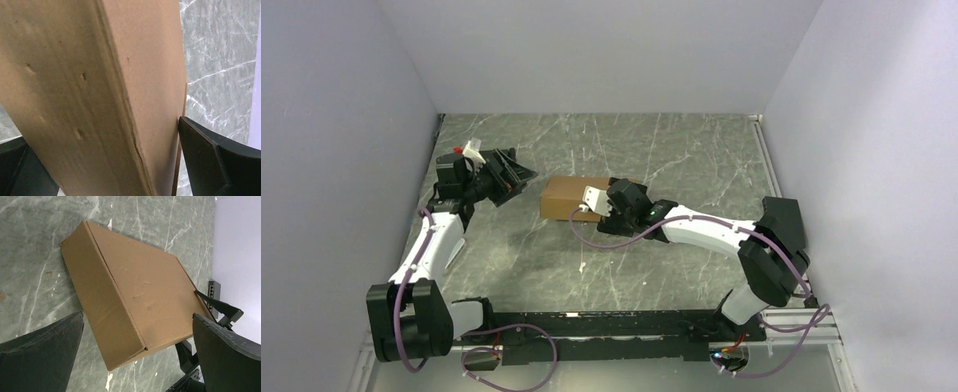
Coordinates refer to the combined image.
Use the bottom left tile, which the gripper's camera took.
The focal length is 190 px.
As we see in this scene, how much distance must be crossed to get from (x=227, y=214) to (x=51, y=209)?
2.618 feet

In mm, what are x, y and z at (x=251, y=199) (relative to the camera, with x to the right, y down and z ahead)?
(502, -394, 743)

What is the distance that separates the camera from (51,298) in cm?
27.8

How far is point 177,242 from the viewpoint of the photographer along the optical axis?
21.67 inches

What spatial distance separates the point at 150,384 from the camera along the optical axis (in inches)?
19.12

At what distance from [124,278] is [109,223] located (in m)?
0.160

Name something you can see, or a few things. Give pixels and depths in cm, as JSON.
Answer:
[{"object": "box", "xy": [135, 284], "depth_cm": 25.0}]

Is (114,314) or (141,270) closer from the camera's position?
(114,314)

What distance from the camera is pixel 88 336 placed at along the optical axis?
1.082ft

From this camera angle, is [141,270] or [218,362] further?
[141,270]

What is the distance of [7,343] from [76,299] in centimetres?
22.1

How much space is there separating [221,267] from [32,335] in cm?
87.8

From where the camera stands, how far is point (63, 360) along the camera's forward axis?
0.387ft

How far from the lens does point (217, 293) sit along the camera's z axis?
2.645ft

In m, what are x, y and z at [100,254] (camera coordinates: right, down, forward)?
(-0.036, -0.047, 0.234)

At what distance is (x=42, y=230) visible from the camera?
26.3 centimetres

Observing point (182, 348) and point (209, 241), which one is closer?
point (182, 348)

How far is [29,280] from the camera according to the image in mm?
256
